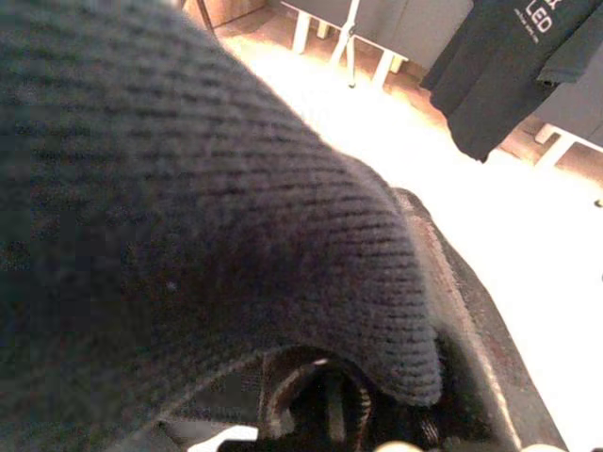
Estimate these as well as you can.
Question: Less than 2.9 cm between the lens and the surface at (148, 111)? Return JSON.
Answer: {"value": false}

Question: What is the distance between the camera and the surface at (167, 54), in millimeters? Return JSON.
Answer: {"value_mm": 50}

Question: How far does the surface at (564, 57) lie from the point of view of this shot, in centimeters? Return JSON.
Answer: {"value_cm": 87}

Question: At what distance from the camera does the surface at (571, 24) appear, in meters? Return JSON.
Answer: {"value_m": 0.86}

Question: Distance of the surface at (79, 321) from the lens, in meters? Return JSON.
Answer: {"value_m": 0.05}

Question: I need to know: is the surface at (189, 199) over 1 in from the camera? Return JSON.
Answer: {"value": true}

